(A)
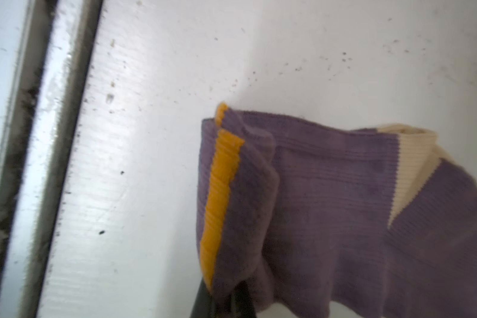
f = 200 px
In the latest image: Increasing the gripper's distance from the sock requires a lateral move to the left.
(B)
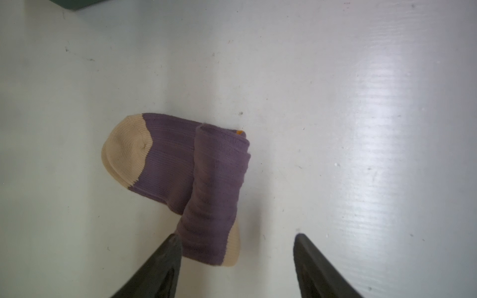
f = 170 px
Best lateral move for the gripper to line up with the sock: left.
